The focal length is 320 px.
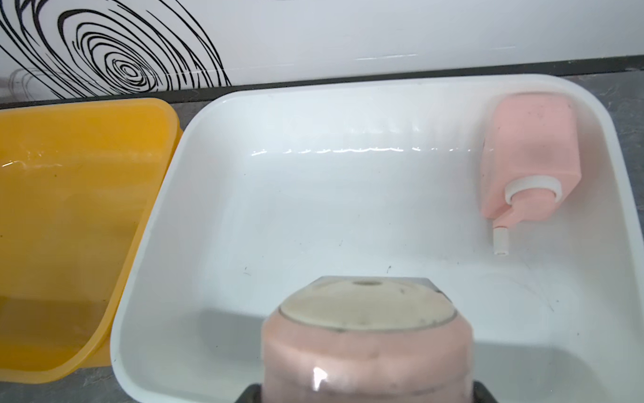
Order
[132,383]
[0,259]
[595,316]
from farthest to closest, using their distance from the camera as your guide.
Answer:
[0,259]
[132,383]
[595,316]

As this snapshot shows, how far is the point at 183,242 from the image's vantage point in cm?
30.8

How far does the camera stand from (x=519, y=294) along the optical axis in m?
0.231

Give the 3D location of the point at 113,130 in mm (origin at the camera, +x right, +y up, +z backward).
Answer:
(-232, 73, -399)

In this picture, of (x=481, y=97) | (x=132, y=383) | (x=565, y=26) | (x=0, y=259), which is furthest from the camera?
(x=0, y=259)

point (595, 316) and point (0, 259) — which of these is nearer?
point (595, 316)

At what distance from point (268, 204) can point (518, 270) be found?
24.2 centimetres

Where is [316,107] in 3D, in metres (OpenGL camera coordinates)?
(-0.003, 0.082, -0.307)

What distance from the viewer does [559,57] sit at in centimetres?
32.7

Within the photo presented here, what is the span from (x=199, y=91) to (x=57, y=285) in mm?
278

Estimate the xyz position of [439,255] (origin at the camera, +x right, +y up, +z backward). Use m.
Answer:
(0.104, -0.044, -0.262)

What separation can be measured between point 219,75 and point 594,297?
0.483 meters

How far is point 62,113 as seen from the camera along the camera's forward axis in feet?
1.296

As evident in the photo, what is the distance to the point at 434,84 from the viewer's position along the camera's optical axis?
0.255m

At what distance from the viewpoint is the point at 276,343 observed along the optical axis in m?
0.083

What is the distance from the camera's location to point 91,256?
1.259 feet

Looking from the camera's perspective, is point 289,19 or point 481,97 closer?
point 481,97

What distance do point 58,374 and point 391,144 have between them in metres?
0.318

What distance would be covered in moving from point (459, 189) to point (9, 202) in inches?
21.78

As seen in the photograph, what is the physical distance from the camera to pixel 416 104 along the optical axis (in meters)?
0.274

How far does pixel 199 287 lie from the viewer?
31.5 cm

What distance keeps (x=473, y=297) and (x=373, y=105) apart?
0.178 meters

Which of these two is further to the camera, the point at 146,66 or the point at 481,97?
the point at 146,66
